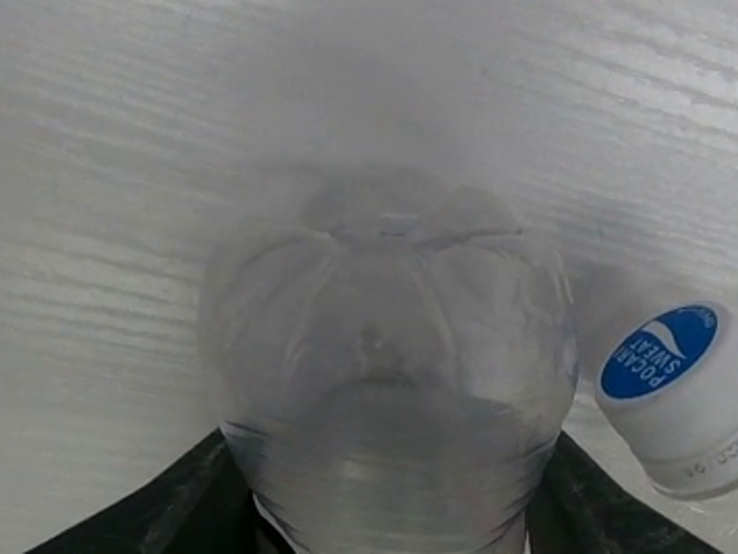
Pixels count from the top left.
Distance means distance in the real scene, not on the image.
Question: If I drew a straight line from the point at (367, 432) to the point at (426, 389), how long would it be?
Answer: 0.4 inches

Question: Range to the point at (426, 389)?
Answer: 4.7 inches

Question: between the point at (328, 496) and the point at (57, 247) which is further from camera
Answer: the point at (57, 247)

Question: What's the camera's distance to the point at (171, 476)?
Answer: 4.5 inches

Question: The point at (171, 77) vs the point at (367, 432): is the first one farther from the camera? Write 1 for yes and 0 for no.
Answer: 1

